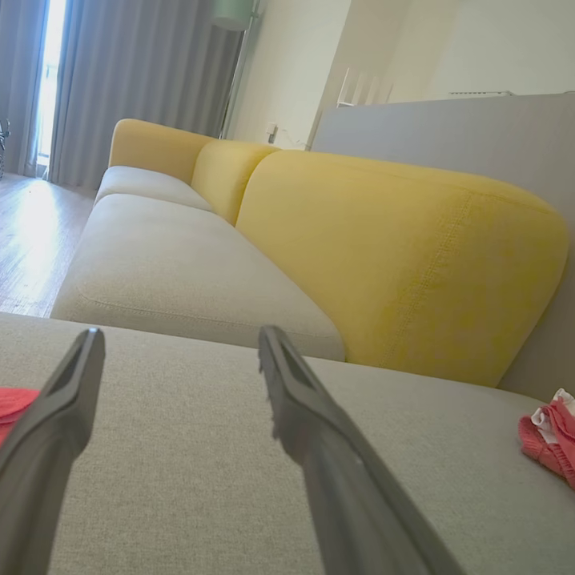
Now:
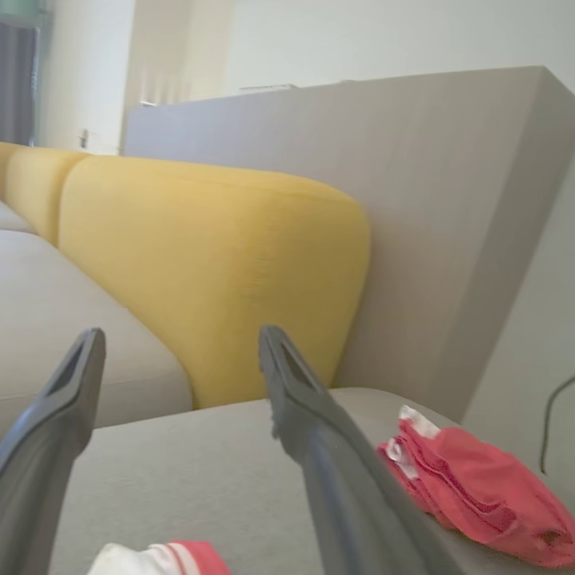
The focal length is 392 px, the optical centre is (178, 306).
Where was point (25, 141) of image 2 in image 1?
[215, 134]
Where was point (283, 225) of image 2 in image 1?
[470, 221]
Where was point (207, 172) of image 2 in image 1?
[401, 169]
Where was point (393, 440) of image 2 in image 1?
[540, 410]
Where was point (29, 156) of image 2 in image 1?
[220, 148]
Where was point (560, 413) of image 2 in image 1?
out of view
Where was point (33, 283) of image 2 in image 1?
[222, 249]
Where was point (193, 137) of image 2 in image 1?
[387, 138]
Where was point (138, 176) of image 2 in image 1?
[328, 169]
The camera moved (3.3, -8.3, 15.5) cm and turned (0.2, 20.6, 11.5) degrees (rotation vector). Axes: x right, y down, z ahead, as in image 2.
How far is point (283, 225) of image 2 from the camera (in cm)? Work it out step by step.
Same point in image 1: (470, 221)
Lens distortion: too large to triangulate
Estimated depth ≈ 60.8 cm
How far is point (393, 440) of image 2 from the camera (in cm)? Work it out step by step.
Same point in image 1: (540, 410)
Lens distortion: too large to triangulate
Estimated depth ≈ 38.3 cm
